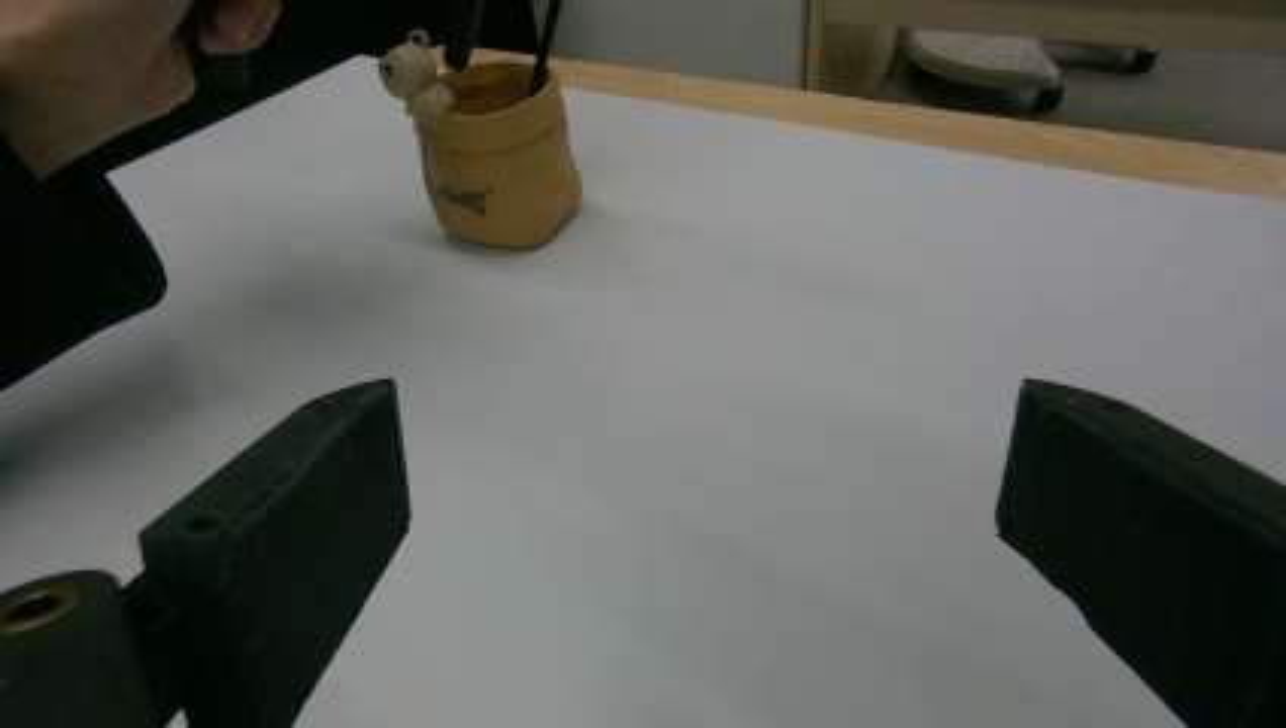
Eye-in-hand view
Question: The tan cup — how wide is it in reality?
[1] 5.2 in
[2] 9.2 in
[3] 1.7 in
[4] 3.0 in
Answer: 4

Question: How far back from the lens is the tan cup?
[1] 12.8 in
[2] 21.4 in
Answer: 1

